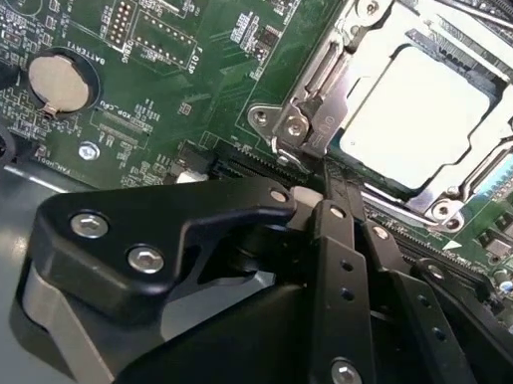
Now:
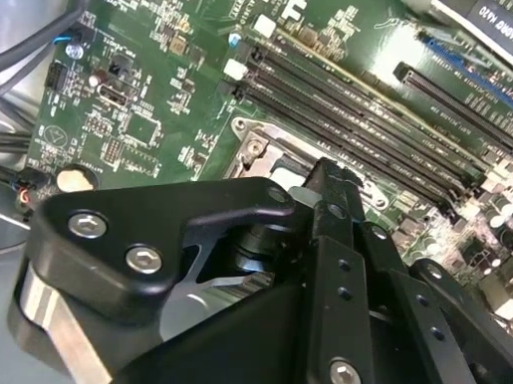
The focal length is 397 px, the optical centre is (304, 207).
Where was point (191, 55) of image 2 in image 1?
out of view
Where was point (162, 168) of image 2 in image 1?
[204, 56]
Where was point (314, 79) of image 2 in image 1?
out of view
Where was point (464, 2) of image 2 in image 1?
out of view
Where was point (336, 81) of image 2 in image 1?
out of view
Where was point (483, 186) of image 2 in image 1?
out of view
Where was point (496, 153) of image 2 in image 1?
out of view
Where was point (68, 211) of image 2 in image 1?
on the gripper
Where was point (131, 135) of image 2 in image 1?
out of view
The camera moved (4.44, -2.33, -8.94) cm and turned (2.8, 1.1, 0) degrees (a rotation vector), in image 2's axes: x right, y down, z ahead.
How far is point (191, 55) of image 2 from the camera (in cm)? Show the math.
Match in image 1: out of view, so can't triangulate
Depth ≈ 19.5 cm
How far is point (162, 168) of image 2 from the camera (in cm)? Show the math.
Match in image 1: (204, 56)
Lens distortion: small
With the camera's turn undone = (204, 56) rotated by (-2.8, -1.1, 0) degrees = (198, 77)
Disparity in y = 77 - 168 = -91 px
Pixels from centre = 77 - 207 = -130 px
Depth = (focal length * move down - pixels from centre * move ahead) / disparity = (397 * (-2.33) - (-130) * (-8.94)) / (-91) = (-925.01 - 1162.2) / (-91) = -2087.21 / (-91) = 22.9 cm
